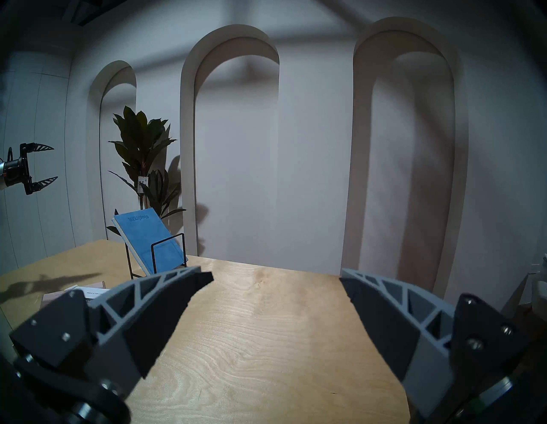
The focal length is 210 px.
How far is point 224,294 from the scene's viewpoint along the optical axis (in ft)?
1.810

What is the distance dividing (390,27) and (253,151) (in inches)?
55.00

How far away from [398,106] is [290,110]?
31.03 inches

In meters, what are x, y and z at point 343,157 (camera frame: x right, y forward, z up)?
(0.483, 1.340, 0.364)

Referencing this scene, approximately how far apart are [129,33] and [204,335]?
2.609 meters

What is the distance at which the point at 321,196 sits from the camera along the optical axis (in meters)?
1.422

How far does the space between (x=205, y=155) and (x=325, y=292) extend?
158.9 cm

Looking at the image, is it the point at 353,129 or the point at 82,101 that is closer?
the point at 353,129

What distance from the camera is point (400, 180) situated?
1445 millimetres

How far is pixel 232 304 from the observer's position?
50.9cm

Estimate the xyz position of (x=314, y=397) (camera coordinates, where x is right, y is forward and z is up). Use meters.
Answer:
(0.066, 0.275, -0.280)

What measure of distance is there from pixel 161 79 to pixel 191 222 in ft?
4.074

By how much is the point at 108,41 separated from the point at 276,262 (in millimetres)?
2775

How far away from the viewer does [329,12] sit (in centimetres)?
117.9

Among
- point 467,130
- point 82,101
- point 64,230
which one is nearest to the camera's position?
point 467,130

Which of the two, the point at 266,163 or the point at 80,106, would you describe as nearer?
the point at 266,163

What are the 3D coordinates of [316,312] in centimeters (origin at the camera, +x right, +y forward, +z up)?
(10.8, 47.9, -23.7)

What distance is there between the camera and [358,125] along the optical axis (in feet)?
4.762

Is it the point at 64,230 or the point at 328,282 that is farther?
the point at 64,230

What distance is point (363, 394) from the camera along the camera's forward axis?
27.1cm

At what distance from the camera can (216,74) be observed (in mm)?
1635

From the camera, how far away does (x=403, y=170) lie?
56.16 inches

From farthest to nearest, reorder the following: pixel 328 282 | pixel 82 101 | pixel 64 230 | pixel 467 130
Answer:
1. pixel 64 230
2. pixel 82 101
3. pixel 467 130
4. pixel 328 282
